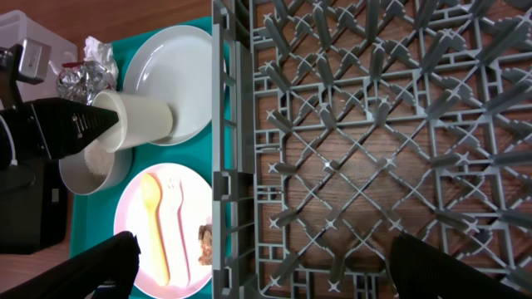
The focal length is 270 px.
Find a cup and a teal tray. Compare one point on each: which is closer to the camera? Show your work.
Cup: pixel (143, 125), depth ≈ 35.5 cm
Teal tray: pixel (191, 154), depth ≈ 39.7 cm
Comparison: 35.5 < 39.7
Closer to the camera: cup
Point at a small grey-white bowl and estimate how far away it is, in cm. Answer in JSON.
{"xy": [80, 181], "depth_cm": 42.9}
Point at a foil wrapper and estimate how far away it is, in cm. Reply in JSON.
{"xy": [86, 78], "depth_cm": 40.8}
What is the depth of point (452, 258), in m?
0.071
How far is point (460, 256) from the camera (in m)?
0.265
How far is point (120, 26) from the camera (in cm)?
48.7
